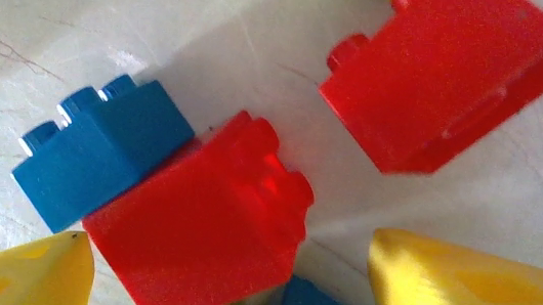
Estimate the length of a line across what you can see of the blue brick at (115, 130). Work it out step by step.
True size ≈ 4.4 cm
Edge pixels: (26, 194), (168, 94)
Apparent size = √((168 − 26)² + (194 − 94)²) = 174 px
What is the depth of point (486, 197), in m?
0.093
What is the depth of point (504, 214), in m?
0.093
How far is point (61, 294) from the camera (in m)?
0.078
